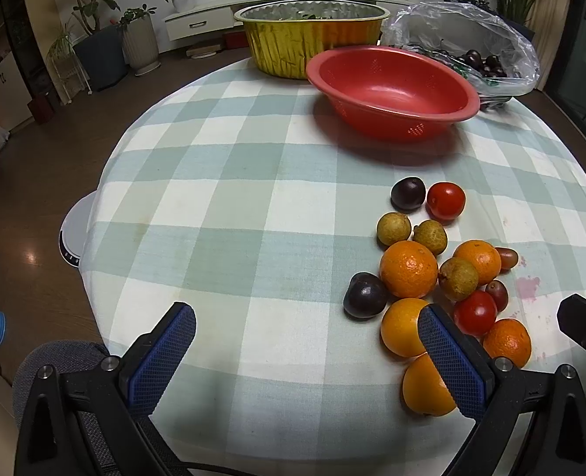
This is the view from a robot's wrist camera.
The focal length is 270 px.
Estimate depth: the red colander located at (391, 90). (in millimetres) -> 312 millimetres
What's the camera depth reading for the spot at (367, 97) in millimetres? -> 307 millimetres
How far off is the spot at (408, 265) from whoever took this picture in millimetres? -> 149 millimetres
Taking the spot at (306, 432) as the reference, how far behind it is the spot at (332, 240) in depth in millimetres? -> 70 millimetres
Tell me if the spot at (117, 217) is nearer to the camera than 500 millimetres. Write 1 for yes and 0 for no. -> 1
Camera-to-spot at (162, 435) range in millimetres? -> 128 millimetres
